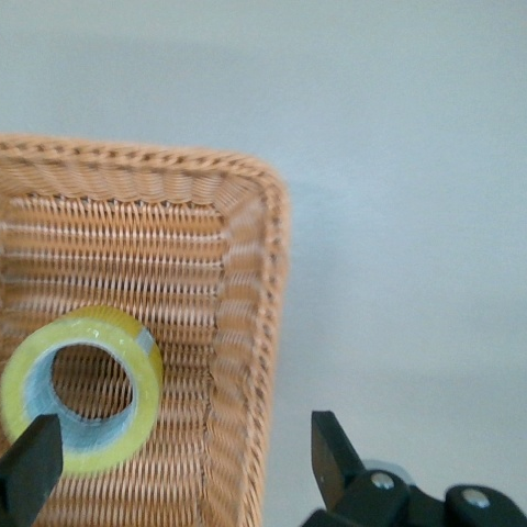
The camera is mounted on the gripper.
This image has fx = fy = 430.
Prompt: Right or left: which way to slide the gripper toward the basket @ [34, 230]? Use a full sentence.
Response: With the gripper as reference, the basket @ [34, 230] sits to the left.

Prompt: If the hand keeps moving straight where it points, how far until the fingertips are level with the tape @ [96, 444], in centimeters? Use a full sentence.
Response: The forward offset of the tape @ [96, 444] from the gripper's fingertips along the gripper's axis is 12.9 centimeters.

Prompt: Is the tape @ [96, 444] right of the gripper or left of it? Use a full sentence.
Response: In the photo, the tape @ [96, 444] is found to the left of the gripper.

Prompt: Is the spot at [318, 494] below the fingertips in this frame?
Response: Yes.

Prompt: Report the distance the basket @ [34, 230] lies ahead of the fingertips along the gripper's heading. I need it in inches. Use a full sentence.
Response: Looking down the gripper's axis, the fingertips are behind the basket @ [34, 230] by 7.0 inches.

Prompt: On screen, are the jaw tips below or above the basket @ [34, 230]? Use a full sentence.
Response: In the photo, the jaw tips are below the basket @ [34, 230].

